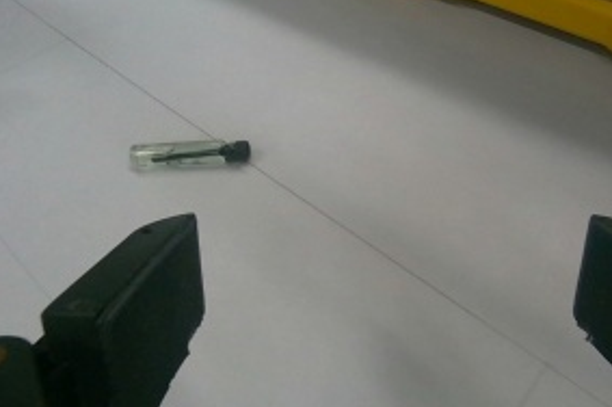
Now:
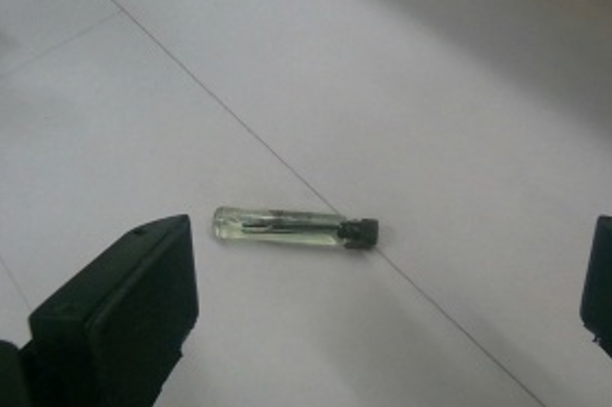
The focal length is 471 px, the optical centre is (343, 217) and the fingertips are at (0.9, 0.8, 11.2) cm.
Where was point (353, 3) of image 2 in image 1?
[244, 18]
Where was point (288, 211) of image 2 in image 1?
[181, 142]
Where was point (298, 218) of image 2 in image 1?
[190, 147]
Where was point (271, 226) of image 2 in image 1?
[171, 155]
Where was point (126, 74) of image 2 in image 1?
[70, 78]
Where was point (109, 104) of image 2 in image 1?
[56, 98]
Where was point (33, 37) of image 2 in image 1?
out of view
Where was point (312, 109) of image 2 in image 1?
[208, 86]
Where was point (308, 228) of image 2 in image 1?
[198, 154]
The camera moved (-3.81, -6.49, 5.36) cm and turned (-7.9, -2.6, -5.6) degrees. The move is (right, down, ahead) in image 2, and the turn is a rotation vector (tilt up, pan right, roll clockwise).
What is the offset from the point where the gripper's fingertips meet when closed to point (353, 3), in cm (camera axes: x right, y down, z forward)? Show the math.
In image 1: (244, 18)
Lens distortion: small
Without the rotation = (244, 18) rotated by (7.9, 2.6, 5.6) degrees = (284, -70)
Parallax in y = -70 - 3 = -73 px
Pixels from centre = -70 - 217 = -287 px
Depth = (focal length * move down - pixels from centre * move ahead) / parallax = (471 * (-6.49) - (-287) * 5.36) / (-73) = (-3056.79 - (-1538.32)) / (-73) = -1518.47 / (-73) = 20.8 cm
Right of the camera = (x - centre x) * depth / focal length = (353 - 343) * 20.8 / 471 = 0.4 cm
Down from the camera = (y - centre y) * depth / focal length = (3 - 217) * 20.8 / 471 = -9.5 cm
Offset = (right, down, depth) - fingertips = (0.4, -9.5, 20.8) - (0.9, 0.8, 11.2) = (-0.5, -10.3, 9.6) cm
Between the fingers? no
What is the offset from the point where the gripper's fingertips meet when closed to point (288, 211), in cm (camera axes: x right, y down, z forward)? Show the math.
In image 1: (181, 142)
Lens distortion: small
Without the rotation = (181, 142) rotated by (7.9, 2.6, 5.6) degrees = (211, 60)
Parallax in y = 60 - 211 = -151 px
Pixels from centre = 60 - 217 = -157 px
Depth = (focal length * move down - pixels from centre * move ahead) / parallax = (471 * (-6.49) - (-157) * 5.36) / (-151) = (-3056.79 - (-841.52)) / (-151) = -2215.27 / (-151) = 14.7 cm
Right of the camera = (x - centre x) * depth / focal length = (288 - 343) * 14.7 / 471 = -1.7 cm
Down from the camera = (y - centre y) * depth / focal length = (211 - 217) * 14.7 / 471 = -0.2 cm
Offset = (right, down, depth) - fingertips = (-1.7, -0.2, 14.7) - (0.9, 0.8, 11.2) = (-2.6, -1.0, 3.5) cm
Between the fingers? no
